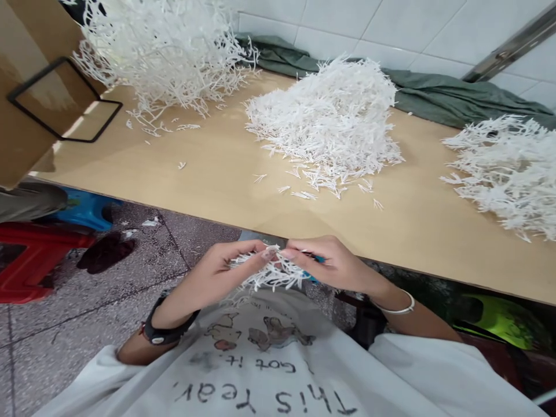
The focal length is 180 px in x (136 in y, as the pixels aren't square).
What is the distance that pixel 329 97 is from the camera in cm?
31.3

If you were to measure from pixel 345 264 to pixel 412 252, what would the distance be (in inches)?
7.92

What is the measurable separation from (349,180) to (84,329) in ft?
4.11

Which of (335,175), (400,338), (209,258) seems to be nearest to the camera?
(209,258)

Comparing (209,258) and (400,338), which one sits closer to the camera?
(209,258)

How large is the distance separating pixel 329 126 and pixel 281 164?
0.11 m

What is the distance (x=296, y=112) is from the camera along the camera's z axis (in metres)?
0.33

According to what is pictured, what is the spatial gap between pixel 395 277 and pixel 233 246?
129.4cm

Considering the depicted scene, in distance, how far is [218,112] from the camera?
1.241 feet

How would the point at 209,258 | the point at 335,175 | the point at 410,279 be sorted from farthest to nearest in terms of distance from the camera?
the point at 410,279, the point at 335,175, the point at 209,258

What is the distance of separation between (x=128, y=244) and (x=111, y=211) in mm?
325

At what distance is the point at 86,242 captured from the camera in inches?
30.96

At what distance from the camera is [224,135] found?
0.35 m

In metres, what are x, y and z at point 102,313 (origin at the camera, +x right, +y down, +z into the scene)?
(-0.776, 0.613, 0.702)

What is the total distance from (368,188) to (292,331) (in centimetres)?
33.5

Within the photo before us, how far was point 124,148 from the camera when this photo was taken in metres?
0.28

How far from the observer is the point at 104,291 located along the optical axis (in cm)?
74.6

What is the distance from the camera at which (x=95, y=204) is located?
78.6cm

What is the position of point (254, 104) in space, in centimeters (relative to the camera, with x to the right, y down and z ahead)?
(-5.5, -29.8, 39.3)

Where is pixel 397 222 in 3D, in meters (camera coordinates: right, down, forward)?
(0.205, 0.033, 0.349)

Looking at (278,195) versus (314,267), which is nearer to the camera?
(314,267)

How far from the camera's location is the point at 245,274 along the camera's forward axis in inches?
6.48
